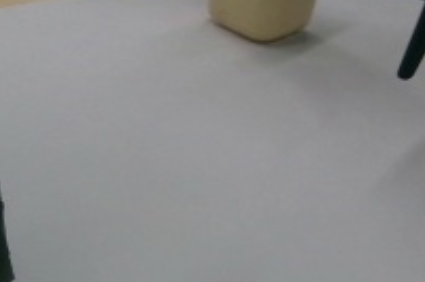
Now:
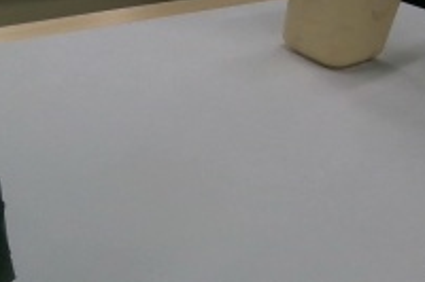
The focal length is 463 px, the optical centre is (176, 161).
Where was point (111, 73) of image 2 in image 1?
[22, 58]
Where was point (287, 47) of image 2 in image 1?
[214, 22]
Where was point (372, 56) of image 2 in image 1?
[299, 28]
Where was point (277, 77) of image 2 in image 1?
[203, 55]
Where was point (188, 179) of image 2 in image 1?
[104, 175]
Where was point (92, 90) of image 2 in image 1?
[0, 78]
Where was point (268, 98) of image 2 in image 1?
[193, 78]
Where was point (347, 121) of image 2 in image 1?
[274, 100]
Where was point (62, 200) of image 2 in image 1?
out of view
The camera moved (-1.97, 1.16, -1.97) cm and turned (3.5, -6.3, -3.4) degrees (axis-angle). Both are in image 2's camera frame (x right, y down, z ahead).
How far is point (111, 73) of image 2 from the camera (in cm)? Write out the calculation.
Same point in image 1: (22, 58)
Lens distortion: small
Without the rotation = (22, 58) rotated by (-3.5, 6.3, 3.4) degrees = (83, 83)
Disparity in x = 83 − 111 = -28 px
Pixels from centre = 83 − 176 = -93 px
Depth = (focal length × move right − pixels from centre × move ahead) / disparity = (463 × (-1.97) − (-93) × (-1.97)) / (-28) = (-912.11 − 183.21) / (-28) = -1095.32 / (-28) = 39.1 cm
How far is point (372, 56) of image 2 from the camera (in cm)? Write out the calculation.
Same point in image 1: (299, 28)
Lens distortion: small
Without the rotation = (299, 28) rotated by (-3.5, 6.3, 3.4) degrees = (360, 63)
Disparity in x = 360 − 372 = -12 px
Pixels from centre = 360 − 176 = 184 px
Depth = (focal length × move right − pixels from centre × move ahead) / disparity = (463 × (-1.97) − 184 × (-1.97)) / (-12) = (-912.11 − (-362.48)) / (-12) = -549.63 / (-12) = 45.8 cm
